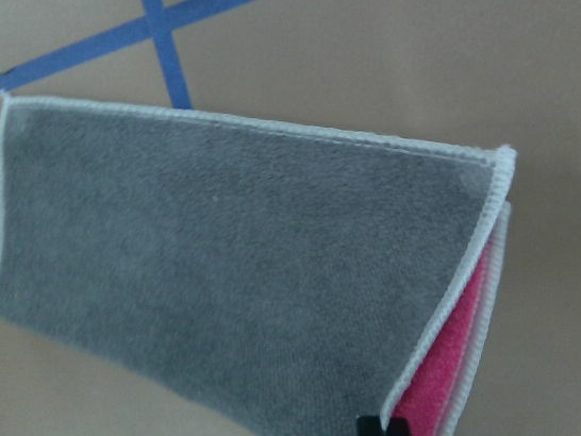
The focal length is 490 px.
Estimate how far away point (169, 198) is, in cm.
22.9
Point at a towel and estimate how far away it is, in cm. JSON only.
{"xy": [278, 270], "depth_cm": 21.3}
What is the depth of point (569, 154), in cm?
17.5
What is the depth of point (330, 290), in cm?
20.4
